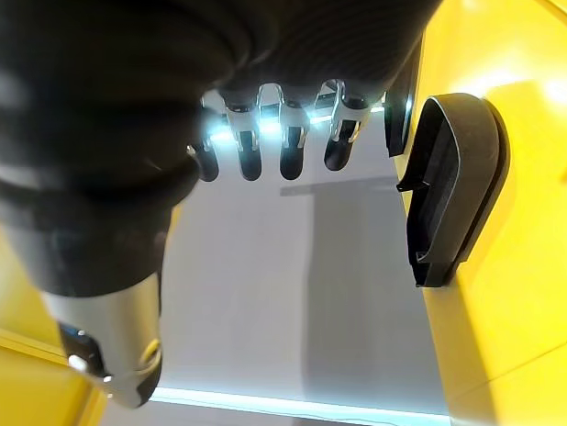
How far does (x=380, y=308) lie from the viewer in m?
0.811

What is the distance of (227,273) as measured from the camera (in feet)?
3.343

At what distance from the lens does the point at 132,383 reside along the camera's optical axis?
0.077 metres

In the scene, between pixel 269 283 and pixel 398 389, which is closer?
pixel 398 389

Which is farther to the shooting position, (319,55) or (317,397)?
(317,397)

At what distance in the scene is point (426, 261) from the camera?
16.39 inches

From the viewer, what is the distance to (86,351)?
0.214 ft

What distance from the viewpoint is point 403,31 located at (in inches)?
2.51

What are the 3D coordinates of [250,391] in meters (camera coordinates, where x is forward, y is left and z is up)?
(0.777, 0.093, -0.511)

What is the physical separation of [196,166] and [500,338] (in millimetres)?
404

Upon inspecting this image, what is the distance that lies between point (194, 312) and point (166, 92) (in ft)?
3.387

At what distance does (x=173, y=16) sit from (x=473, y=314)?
46.3cm

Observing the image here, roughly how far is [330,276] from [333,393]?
1.069 ft

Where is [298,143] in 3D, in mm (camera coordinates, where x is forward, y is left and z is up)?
(177, -9, 44)

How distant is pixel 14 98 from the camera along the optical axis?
0.125 ft

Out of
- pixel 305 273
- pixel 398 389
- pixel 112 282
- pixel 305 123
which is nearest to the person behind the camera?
pixel 112 282

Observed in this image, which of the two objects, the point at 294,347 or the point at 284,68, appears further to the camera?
the point at 294,347

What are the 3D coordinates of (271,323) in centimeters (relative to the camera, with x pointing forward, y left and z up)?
(87.1, 4.0, -35.2)

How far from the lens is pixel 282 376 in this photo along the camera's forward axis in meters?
0.775

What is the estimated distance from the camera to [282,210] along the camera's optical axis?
1138 mm

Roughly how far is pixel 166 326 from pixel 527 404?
976 mm

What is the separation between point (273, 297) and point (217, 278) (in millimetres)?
236

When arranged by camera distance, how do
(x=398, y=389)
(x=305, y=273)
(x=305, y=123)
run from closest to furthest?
1. (x=305, y=123)
2. (x=398, y=389)
3. (x=305, y=273)
